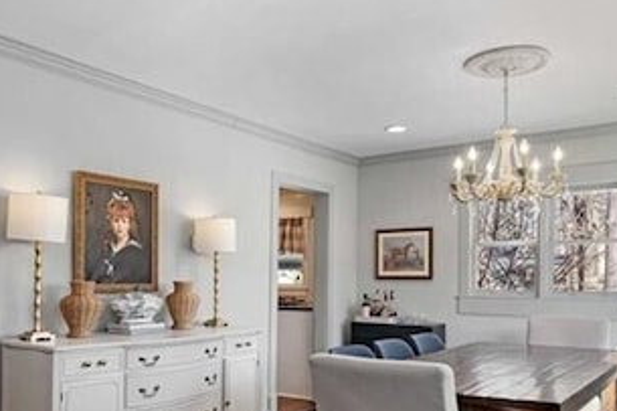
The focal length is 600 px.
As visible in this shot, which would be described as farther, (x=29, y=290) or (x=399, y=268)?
(x=399, y=268)

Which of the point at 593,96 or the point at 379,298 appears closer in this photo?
the point at 593,96

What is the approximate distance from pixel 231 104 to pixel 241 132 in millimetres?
490

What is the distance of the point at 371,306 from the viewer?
5921 millimetres

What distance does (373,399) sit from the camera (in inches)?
83.9

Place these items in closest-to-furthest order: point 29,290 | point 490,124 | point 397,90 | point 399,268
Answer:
point 29,290 < point 397,90 < point 490,124 < point 399,268

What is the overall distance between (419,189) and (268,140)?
1644 mm

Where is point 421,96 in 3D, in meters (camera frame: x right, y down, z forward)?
(0.75, -0.71, 4.17)

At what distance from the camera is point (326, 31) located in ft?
10.2

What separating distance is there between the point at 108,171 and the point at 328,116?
173cm

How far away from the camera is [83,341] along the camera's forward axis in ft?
9.98

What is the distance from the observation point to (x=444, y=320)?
18.3ft

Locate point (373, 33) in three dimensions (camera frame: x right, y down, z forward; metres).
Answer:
(0.32, -0.84, 3.13)

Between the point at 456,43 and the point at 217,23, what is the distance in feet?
4.03

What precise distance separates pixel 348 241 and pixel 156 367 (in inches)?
122

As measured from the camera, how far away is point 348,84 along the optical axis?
3910mm

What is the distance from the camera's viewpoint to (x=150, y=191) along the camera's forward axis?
13.0ft

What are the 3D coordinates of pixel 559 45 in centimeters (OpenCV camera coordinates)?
(130, -81, 330)

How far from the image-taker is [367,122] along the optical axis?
4.84 meters

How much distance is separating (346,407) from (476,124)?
328 centimetres

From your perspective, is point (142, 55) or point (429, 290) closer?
point (142, 55)

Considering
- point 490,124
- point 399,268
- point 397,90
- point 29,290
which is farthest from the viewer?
point 399,268

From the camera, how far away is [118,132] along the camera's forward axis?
3.84 meters
